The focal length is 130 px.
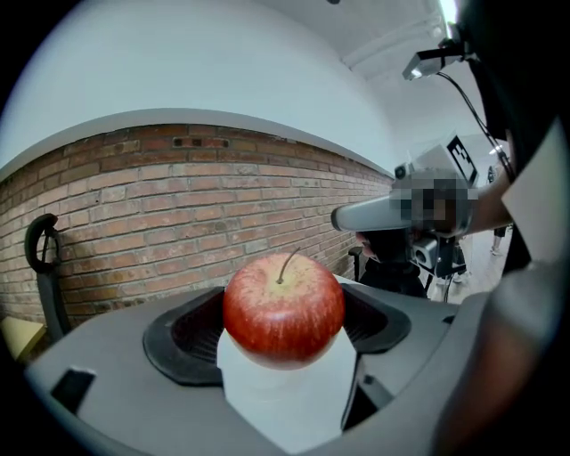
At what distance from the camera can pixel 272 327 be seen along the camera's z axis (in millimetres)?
50

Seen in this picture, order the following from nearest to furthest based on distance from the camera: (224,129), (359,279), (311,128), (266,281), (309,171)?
1. (266,281)
2. (224,129)
3. (311,128)
4. (309,171)
5. (359,279)

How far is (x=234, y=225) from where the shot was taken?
1.750 feet

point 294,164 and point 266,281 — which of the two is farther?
point 294,164

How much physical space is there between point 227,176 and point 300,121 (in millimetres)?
428

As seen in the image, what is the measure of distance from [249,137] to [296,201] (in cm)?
39.3

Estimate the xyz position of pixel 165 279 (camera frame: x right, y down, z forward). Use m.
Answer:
(-0.434, 0.195, 0.378)

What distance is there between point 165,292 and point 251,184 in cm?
56.0

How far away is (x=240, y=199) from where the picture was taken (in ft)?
1.779

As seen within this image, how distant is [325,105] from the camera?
655 millimetres

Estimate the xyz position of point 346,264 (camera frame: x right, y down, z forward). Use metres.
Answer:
(0.542, 0.336, 1.072)

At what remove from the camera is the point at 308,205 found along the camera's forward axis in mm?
767

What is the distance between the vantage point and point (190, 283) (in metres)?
0.432

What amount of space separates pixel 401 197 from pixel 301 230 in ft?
2.141

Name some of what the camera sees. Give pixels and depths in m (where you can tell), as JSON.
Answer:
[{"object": "apple", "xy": [283, 307], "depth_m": 0.055}, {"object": "brick wall", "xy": [134, 206]}]

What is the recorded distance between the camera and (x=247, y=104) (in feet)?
1.279

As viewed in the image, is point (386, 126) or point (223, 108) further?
point (386, 126)

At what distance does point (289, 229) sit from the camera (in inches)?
27.20
